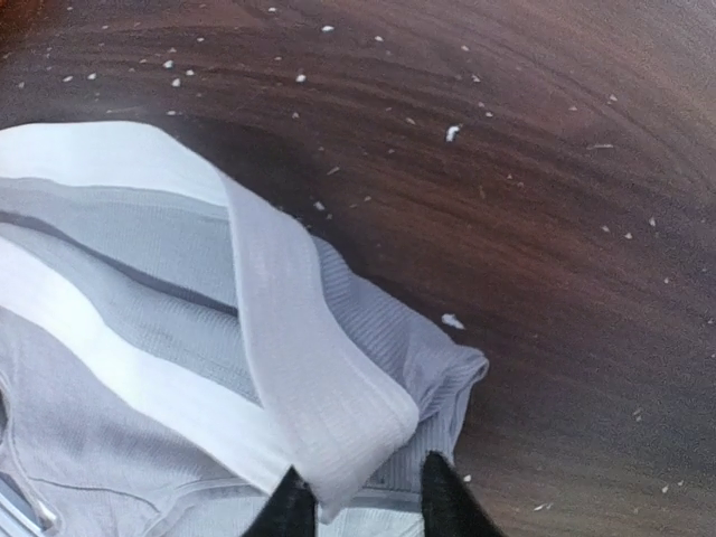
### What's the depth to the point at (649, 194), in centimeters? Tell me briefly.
The depth of the point at (649, 194) is 12.9 centimetres.

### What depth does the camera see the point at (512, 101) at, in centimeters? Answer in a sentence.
The estimated depth of the point at (512, 101) from the camera is 13.1 centimetres.

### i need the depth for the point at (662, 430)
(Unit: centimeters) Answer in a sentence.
The camera's distance to the point at (662, 430) comes out to 12.6 centimetres.

